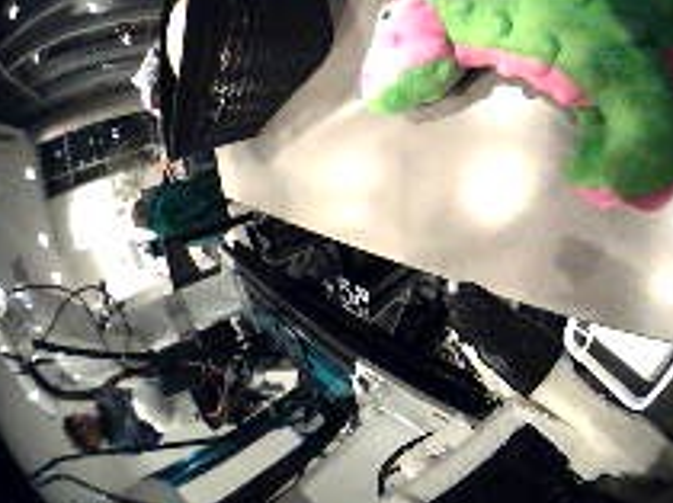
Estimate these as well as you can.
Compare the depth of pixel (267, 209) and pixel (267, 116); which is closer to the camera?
pixel (267, 116)
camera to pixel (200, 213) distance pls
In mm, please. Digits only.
1930
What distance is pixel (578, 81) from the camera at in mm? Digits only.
46
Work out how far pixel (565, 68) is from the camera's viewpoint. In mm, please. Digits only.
47
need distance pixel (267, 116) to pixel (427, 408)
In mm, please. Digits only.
384
